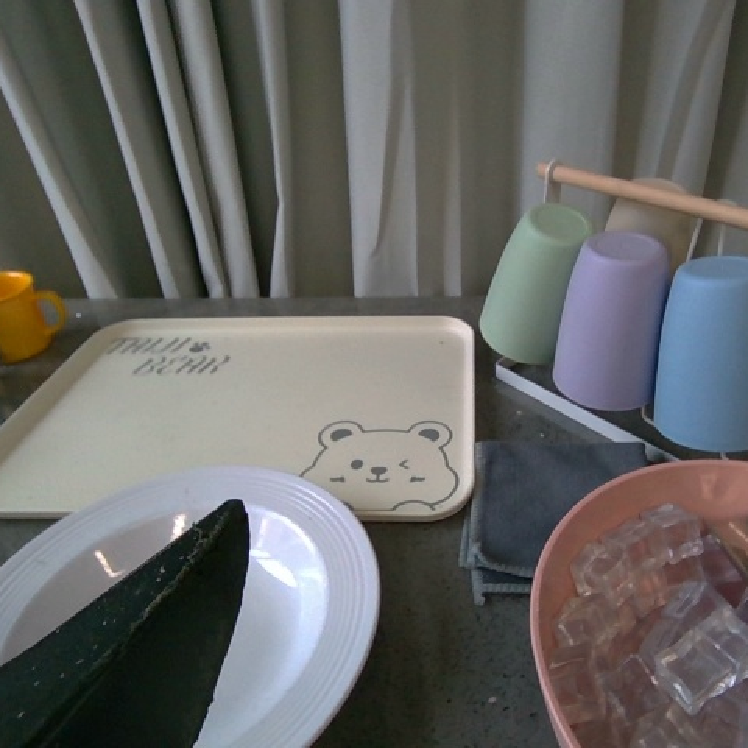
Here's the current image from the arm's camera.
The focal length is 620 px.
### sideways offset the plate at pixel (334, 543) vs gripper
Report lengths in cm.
7.8 left

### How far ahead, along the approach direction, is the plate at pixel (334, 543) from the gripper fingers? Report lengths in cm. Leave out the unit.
18.4

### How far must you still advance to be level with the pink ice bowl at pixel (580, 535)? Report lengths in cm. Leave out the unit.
14.0

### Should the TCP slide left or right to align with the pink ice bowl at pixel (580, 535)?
right

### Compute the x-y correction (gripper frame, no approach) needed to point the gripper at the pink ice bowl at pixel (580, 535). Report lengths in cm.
5.0 right, then 13.8 down

